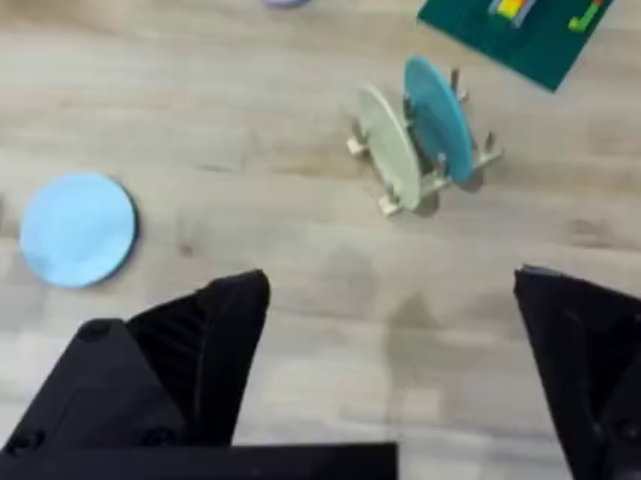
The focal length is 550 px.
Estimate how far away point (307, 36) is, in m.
0.564
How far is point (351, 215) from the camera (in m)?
0.528
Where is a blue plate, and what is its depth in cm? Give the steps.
Location: (78, 228)
Opposite edges: (18, 230), (139, 230)
Apparent size = 139 - 18 = 121 px
Actual size ≈ 12.4 cm
Distance from the camera = focal length · actual size / apparent size = 550 · 12.4 / 121 = 56.4 cm
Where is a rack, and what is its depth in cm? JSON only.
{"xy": [412, 190], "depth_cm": 45.5}
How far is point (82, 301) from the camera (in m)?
0.530
